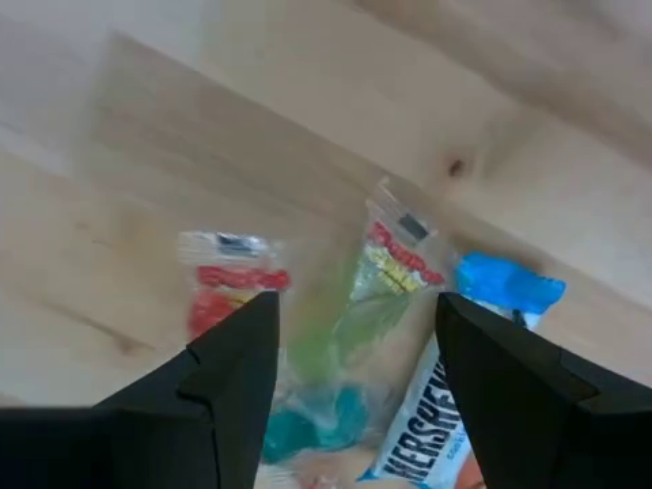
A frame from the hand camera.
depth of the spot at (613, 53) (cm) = 10.7
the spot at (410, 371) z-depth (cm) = 15.0
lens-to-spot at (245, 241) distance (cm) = 13.3
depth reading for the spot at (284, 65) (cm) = 11.2
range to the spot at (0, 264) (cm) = 14.0
